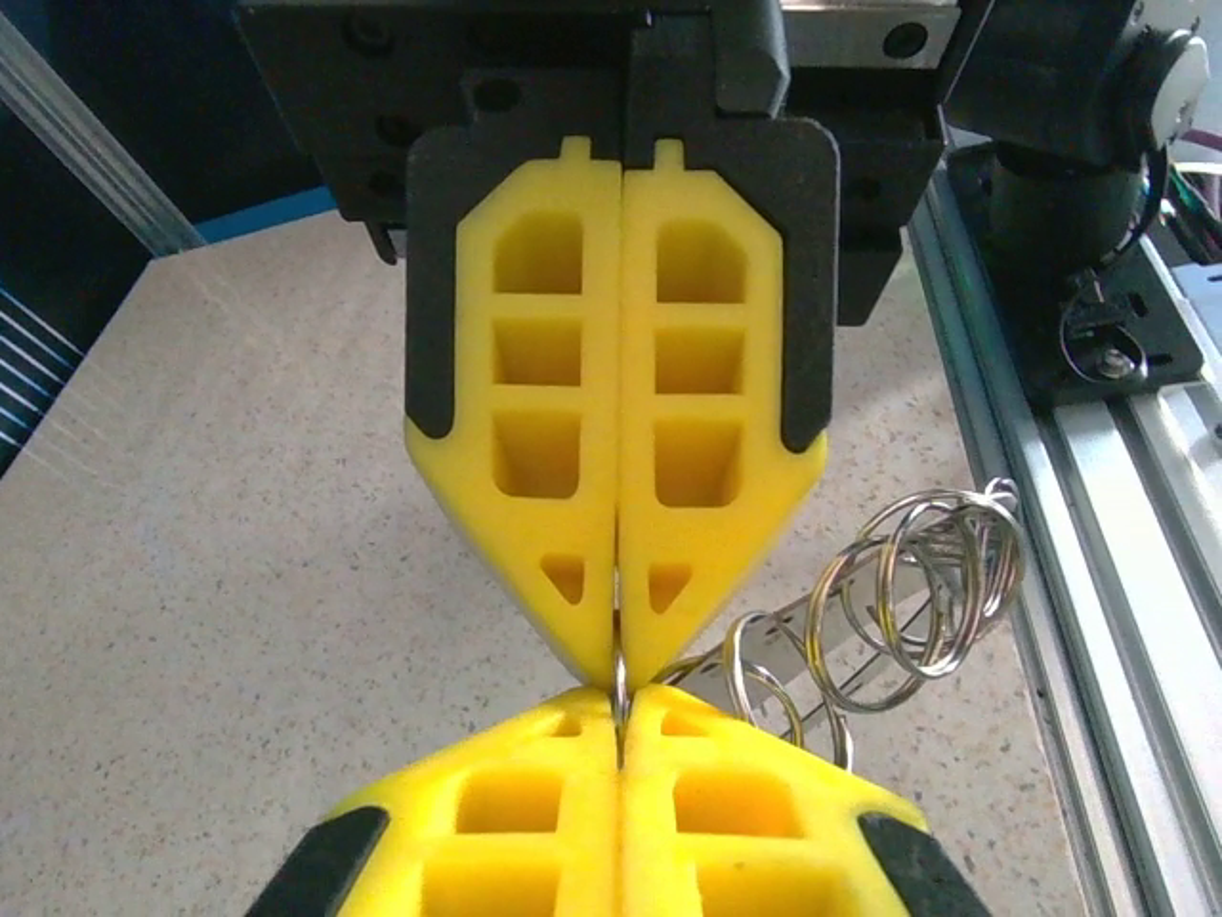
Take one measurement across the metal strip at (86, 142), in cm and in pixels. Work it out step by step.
Actual size ≈ 5.3 cm
Edge pixels: (63, 164), (104, 127)
Size in the image = √((104 − 63)² + (164 − 127)²) = 55 px
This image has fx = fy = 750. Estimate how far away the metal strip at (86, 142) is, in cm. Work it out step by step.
Distance from the camera = focal length × actual size / size in the image = 750 × 5.3 / 55 = 72.3 cm
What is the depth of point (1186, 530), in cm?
28.7
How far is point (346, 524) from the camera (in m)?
0.439
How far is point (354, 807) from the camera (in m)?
0.064
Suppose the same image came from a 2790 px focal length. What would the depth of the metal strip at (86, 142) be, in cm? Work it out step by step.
Distance from the camera = focal length × actual size / size in the image = 2790 × 5.3 / 55 = 268.9 cm
